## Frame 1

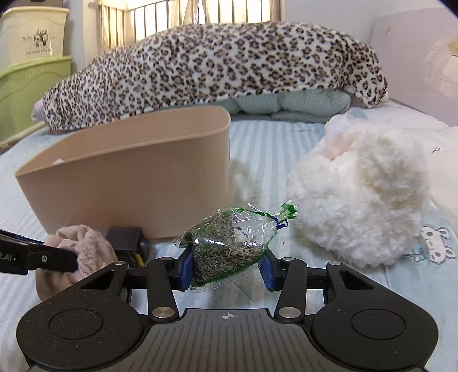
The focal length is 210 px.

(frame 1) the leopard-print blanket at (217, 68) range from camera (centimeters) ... 55
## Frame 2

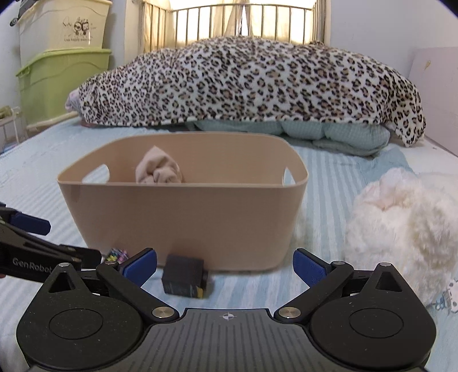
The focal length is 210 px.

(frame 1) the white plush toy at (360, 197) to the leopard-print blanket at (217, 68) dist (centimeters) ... 57
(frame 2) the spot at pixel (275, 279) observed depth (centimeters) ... 23
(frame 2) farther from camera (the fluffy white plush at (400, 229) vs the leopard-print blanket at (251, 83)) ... leopard-print blanket
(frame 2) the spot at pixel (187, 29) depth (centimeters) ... 156
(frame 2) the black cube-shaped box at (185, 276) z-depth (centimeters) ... 20
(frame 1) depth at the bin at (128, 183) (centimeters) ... 19
